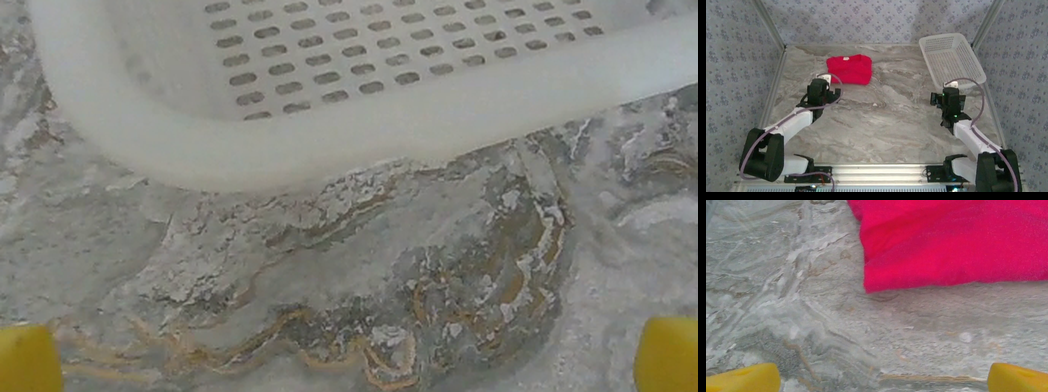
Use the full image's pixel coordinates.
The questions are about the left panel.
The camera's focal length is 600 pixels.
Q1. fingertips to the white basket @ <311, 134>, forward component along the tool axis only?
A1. About 3.1 centimeters.

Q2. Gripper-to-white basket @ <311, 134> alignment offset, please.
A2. Left 0.7 centimeters, then up 2.3 centimeters.

